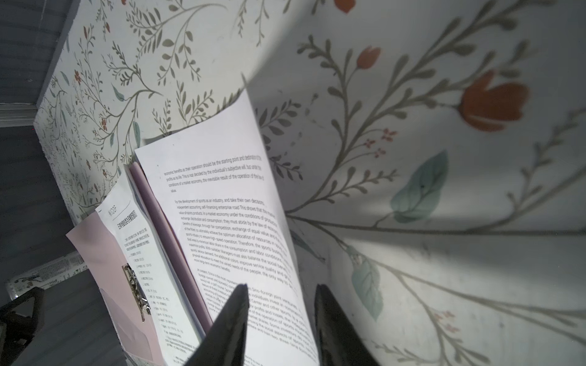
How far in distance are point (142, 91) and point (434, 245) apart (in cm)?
23.6

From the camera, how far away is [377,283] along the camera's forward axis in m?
0.11

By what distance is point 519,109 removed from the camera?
66 millimetres

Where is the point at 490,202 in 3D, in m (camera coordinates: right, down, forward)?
(0.068, 0.006, 0.075)

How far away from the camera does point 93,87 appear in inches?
9.32

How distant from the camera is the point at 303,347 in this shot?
0.15 metres

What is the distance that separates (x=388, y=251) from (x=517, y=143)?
5.7 cm

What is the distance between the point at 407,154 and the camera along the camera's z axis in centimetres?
8.4

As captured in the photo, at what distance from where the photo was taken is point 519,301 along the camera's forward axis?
0.259 ft

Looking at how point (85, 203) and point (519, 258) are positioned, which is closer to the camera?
point (519, 258)

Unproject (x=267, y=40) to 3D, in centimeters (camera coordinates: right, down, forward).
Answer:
(-1.3, -6.7, 10.2)

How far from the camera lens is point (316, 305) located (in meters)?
0.10

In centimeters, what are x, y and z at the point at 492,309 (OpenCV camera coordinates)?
(7.5, 4.5, 8.4)

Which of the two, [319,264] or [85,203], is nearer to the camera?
[319,264]

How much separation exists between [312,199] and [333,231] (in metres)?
0.02

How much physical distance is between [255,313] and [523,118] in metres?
0.19

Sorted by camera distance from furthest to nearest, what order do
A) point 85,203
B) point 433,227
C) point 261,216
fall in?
point 85,203
point 261,216
point 433,227

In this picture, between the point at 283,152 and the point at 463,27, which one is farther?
the point at 283,152

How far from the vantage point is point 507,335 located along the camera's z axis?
8.4 centimetres

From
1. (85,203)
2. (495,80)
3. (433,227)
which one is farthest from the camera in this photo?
(85,203)

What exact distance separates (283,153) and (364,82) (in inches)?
2.02

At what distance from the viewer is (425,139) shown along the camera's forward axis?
8.0cm
